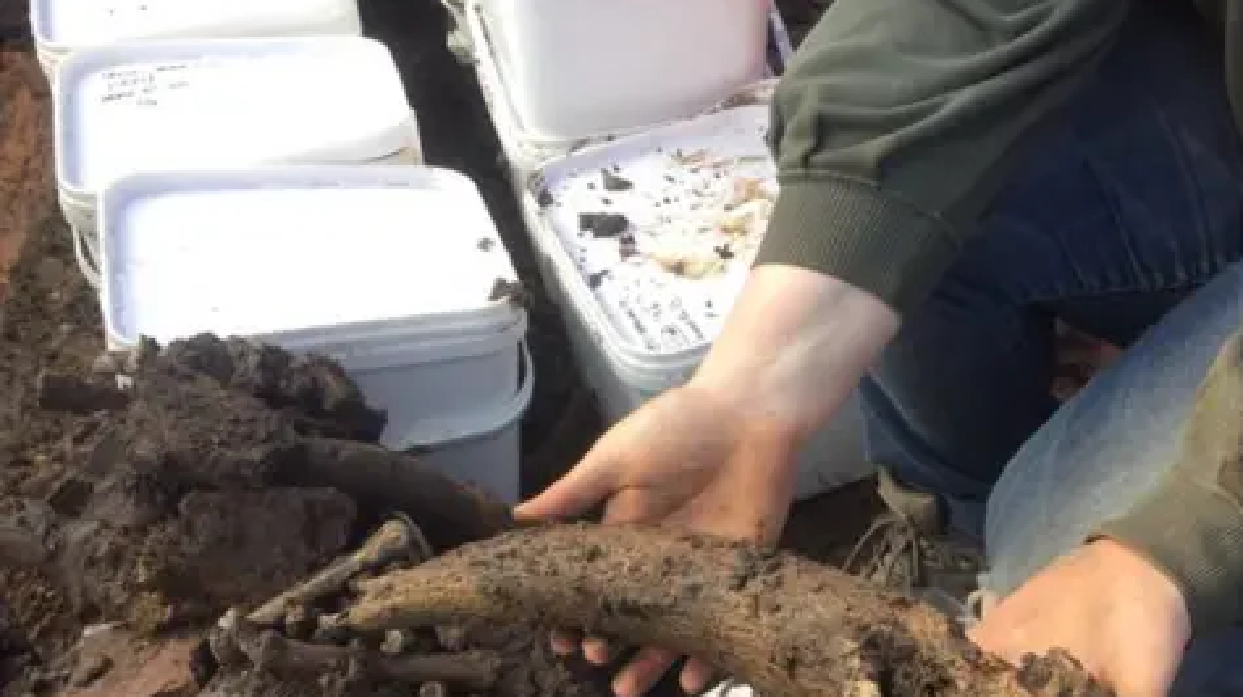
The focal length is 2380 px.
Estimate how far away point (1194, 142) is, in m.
1.300
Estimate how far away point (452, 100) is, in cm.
195.2
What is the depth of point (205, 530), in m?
1.246
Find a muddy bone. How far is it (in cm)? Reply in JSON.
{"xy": [861, 693], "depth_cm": 100.9}
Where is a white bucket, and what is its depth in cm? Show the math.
Pixel: (331, 281)
Opposite edges: (100, 213), (520, 339)
Span in pixels = √((520 - 100)² + (339 - 213)²) = 438 px
True span ≈ 26.8 cm
Distance = focal length · true span / span in pixels = 2380 · 26.8 / 438 = 145.6 cm
